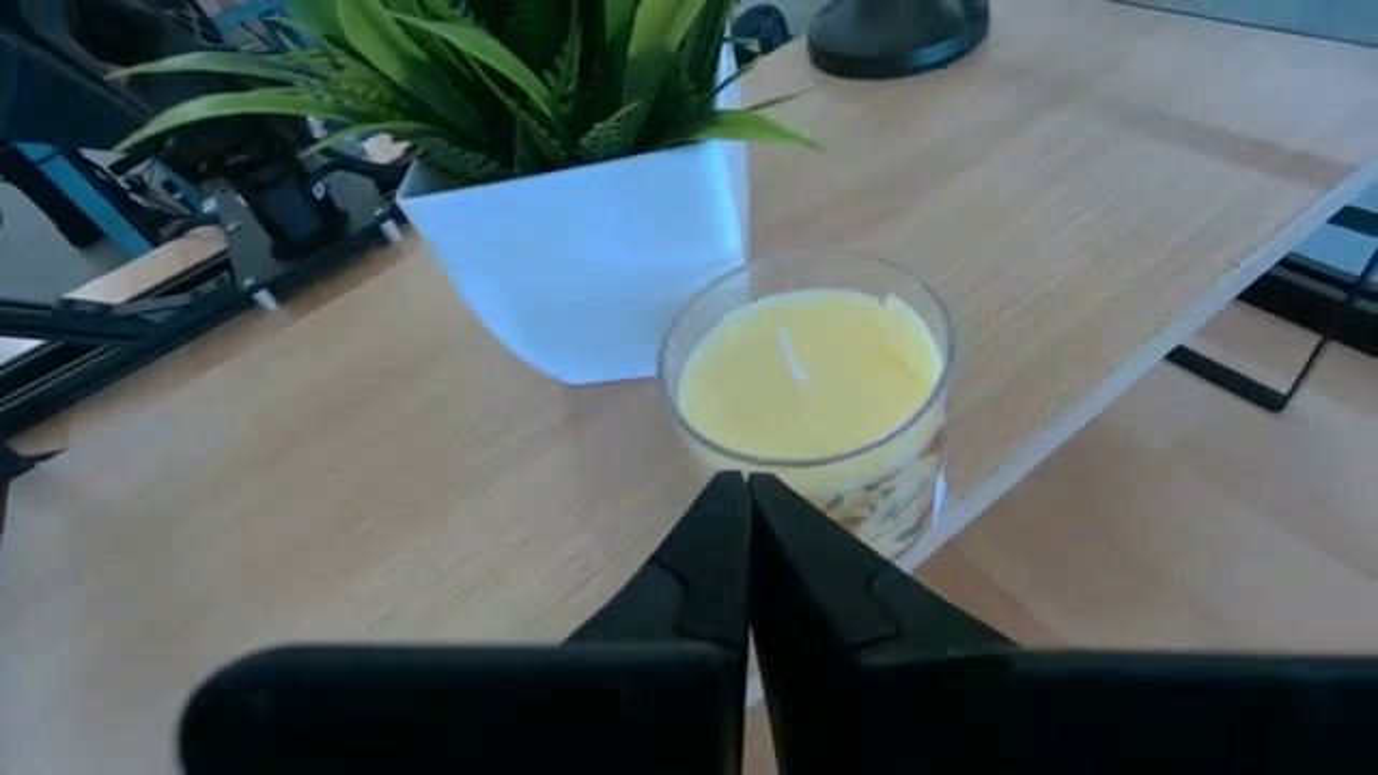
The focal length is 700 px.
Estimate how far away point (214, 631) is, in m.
0.17
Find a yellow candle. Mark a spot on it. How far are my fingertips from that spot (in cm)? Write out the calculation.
Where the fingertips would meet: pixel (753, 503), depth ≈ 10.9 cm
Yellow candle: pixel (810, 375), depth ≈ 13.1 cm
Ahead = object depth − fingertip depth = 13.1 − 10.9 = 2.2 cm
Right of the fingertips ≈ 1.3 cm
Down from the fingertips ≈ -2.0 cm
Distance = √(ahead² + right² + down²) = √(2.2² + 1.3² + (-2.0)²) = 3.2 cm
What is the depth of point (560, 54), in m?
0.12
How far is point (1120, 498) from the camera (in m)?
0.28
